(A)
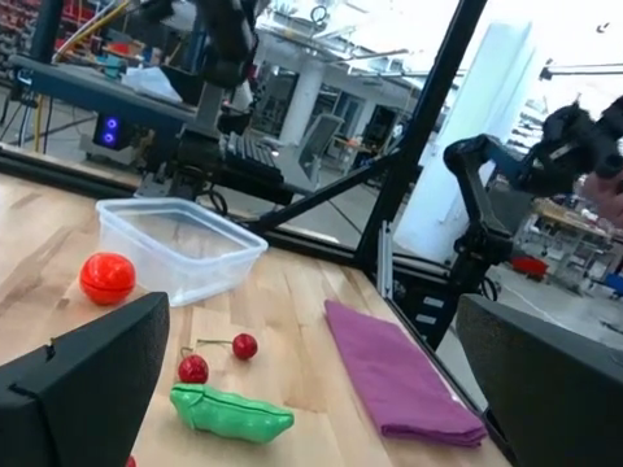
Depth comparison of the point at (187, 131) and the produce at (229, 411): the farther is the point at (187, 131).
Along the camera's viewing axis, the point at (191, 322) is 45.9 centimeters out.
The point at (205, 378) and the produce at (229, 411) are 6.5 centimeters apart.
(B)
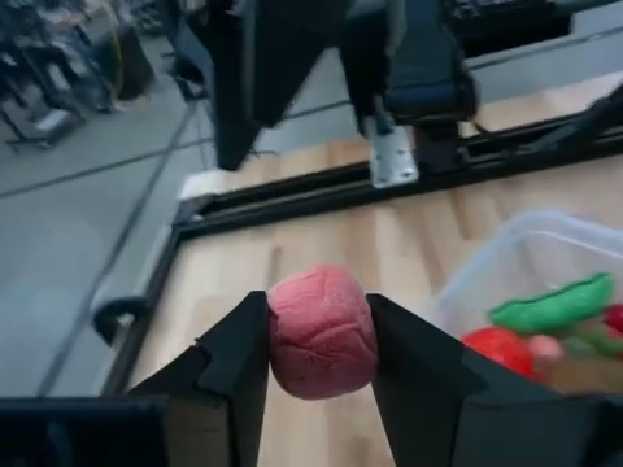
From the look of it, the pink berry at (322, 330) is 9.7 centimeters from the camera.
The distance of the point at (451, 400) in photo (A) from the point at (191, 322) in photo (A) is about 30.0 centimeters.
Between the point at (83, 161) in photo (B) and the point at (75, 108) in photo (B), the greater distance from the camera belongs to the point at (75, 108) in photo (B).
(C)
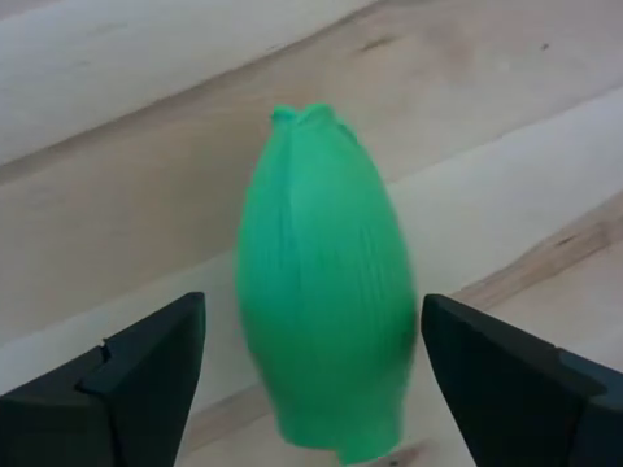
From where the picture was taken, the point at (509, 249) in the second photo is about 43.8 centimeters away.
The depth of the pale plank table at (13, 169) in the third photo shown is 12.6 centimeters.
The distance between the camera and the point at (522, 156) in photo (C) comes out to 17.5 centimeters.
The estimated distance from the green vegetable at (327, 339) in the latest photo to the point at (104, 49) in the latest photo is 11.6 centimeters.
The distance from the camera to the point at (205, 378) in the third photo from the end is 36.7 centimeters.
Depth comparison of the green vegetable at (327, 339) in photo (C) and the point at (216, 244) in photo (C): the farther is the point at (216, 244) in photo (C).
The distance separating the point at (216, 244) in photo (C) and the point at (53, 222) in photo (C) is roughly 5.3 centimeters.
